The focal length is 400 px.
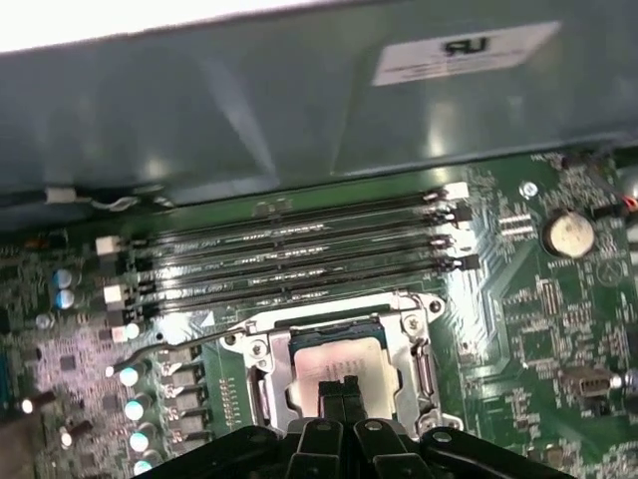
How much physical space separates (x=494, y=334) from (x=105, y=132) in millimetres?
174

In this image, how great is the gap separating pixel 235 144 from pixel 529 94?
79mm

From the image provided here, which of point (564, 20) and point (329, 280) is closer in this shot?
point (564, 20)

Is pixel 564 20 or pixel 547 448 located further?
pixel 547 448

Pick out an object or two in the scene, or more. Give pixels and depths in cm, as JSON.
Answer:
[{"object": "cpu cover", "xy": [408, 351], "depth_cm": 17.5}, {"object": "thin metal locking lever", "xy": [201, 340], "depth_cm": 17.8}, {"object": "case wall", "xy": [298, 110], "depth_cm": 8.9}]

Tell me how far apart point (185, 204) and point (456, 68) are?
0.136 meters

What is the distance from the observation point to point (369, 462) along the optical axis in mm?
92

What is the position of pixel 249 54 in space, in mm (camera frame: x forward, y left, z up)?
(63, 11, 30)

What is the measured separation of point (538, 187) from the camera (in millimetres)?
184

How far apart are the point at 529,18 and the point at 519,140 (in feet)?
0.369

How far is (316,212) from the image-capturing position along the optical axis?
0.586 feet

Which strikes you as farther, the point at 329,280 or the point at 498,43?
the point at 329,280

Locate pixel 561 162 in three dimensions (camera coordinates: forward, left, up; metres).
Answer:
(0.183, -0.114, 0.038)

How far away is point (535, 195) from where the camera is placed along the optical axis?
7.22 inches

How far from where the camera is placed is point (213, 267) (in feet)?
0.586

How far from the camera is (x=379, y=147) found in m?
0.135

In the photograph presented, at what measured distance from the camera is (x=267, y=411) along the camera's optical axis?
17.3 centimetres

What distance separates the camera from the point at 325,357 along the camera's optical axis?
6.78 inches
